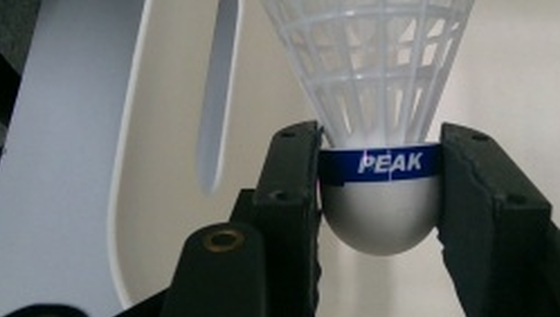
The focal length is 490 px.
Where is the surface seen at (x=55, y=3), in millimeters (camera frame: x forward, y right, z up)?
(311, -139, 97)

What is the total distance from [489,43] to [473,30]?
0.038 feet

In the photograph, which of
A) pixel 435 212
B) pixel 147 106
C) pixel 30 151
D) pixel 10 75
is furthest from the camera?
pixel 10 75

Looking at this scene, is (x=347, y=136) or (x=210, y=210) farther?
(x=210, y=210)

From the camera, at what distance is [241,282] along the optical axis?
62 millimetres

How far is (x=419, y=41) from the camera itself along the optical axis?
2.74 inches

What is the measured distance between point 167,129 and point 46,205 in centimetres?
17.9

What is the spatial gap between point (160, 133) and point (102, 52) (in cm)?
19.7

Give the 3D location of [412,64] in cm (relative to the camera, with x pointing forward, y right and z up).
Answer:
(7.1, 2.0, 1.4)

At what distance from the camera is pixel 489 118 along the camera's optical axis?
0.787 feet

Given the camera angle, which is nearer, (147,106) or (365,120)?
(365,120)

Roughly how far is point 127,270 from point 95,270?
0.558ft

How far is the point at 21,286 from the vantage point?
26.3cm

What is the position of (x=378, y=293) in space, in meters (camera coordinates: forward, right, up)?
(0.226, 0.046, -0.062)

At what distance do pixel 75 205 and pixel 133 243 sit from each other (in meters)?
0.180

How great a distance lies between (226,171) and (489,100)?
0.151m

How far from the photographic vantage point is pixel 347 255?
23.3 centimetres

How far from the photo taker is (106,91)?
28.8 cm

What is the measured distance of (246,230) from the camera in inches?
2.84

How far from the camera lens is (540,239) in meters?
0.068

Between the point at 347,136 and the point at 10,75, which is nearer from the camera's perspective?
the point at 347,136

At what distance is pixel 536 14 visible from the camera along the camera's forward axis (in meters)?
0.246

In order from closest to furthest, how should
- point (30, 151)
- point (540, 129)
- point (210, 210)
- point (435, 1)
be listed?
point (435, 1) → point (210, 210) → point (540, 129) → point (30, 151)
